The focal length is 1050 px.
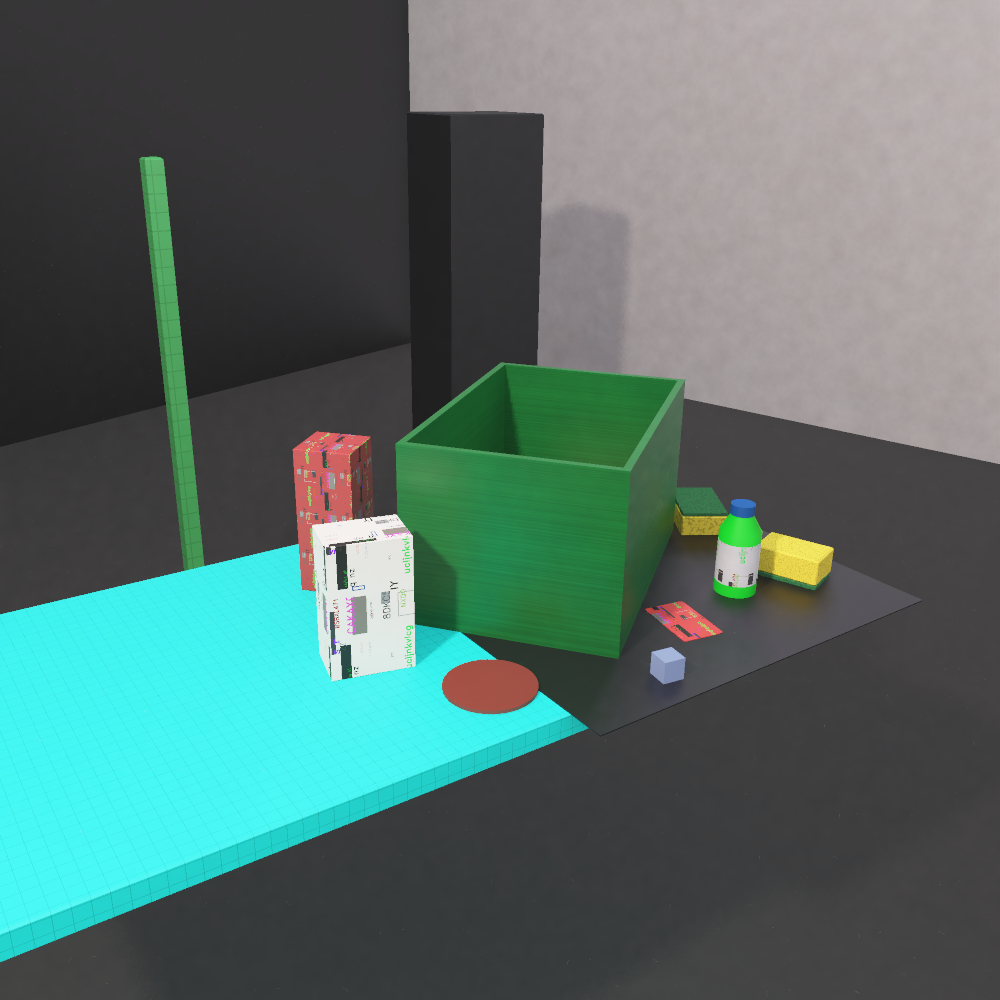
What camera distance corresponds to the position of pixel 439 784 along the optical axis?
986 mm

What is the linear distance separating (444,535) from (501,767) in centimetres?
118.3

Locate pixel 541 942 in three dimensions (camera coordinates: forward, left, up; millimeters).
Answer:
(1776, -70, -748)

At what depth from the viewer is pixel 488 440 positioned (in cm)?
144.3

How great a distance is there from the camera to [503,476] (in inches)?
44.16

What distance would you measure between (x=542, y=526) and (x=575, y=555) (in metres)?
0.047

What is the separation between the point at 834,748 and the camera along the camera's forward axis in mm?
2306

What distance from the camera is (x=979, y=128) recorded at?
377.8cm

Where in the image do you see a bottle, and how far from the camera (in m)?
(738, 551), 1.274 m

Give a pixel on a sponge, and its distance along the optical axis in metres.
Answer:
[794, 561], 1.322 metres

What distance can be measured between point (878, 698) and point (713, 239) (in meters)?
2.595

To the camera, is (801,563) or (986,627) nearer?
(801,563)

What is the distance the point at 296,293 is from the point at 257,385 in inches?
19.69

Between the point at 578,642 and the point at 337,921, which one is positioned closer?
the point at 578,642

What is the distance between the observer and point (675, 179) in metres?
4.572

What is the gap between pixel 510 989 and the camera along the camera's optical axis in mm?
1683

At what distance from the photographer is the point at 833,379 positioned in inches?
172.59

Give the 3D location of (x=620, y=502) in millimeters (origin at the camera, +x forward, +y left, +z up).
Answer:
(1091, -125, -3)

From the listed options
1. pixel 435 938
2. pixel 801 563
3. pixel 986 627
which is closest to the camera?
pixel 801 563
